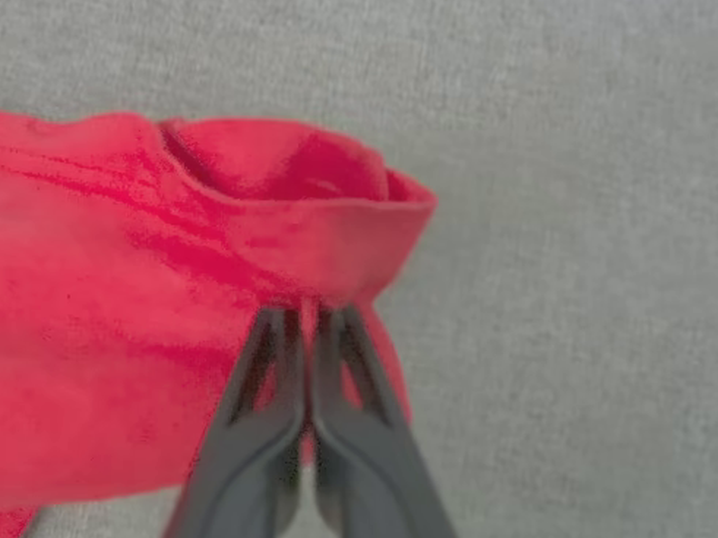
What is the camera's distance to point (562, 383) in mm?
230

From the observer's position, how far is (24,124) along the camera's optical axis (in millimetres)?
206

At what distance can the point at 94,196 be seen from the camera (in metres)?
0.204

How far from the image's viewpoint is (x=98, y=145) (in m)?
0.203

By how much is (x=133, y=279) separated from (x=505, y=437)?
121mm

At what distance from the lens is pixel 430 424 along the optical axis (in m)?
0.219

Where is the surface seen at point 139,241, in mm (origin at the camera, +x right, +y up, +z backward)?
(-62, 8, -197)

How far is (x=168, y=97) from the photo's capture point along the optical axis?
218 millimetres

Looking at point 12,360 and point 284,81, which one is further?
point 284,81

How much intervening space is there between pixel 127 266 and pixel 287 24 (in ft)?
0.319

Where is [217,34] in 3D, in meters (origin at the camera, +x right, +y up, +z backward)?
(-0.046, 0.075, -0.226)

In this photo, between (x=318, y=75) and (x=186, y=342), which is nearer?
(x=186, y=342)

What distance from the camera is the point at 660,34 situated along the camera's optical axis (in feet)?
0.861

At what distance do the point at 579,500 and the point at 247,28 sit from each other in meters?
0.182

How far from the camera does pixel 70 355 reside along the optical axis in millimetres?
192

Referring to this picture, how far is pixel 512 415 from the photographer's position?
22.5 cm

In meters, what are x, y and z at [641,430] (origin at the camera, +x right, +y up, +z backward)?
(0.089, -0.051, -0.234)

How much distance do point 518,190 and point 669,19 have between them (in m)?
0.091

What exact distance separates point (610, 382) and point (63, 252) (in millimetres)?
172

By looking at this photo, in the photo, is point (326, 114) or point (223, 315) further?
point (326, 114)

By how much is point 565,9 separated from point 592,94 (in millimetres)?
32
